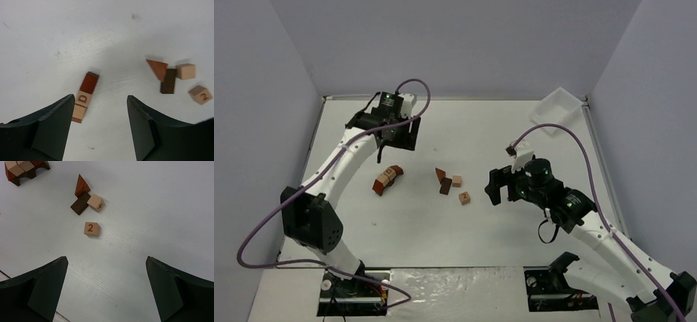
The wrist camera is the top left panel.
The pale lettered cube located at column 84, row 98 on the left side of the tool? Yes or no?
yes
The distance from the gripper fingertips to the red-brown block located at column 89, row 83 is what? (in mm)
approx 135 millimetres
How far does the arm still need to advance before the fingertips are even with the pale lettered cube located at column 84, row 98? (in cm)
Something like 6.6 centimetres.
